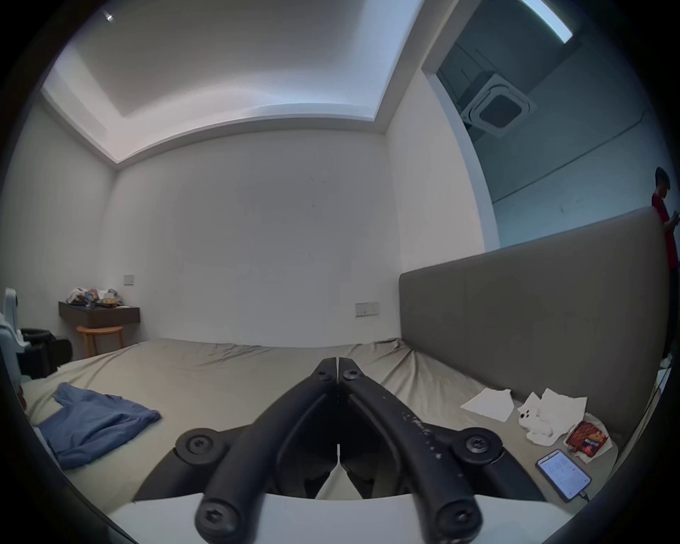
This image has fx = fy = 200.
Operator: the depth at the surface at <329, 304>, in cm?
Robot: 141.0 cm
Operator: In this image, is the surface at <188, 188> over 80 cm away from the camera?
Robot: yes
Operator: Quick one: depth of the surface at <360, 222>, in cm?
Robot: 150.3 cm
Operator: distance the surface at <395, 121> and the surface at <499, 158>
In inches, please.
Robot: 175.7 in
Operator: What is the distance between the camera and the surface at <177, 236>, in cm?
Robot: 130.6 cm
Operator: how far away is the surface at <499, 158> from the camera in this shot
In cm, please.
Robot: 349.3 cm
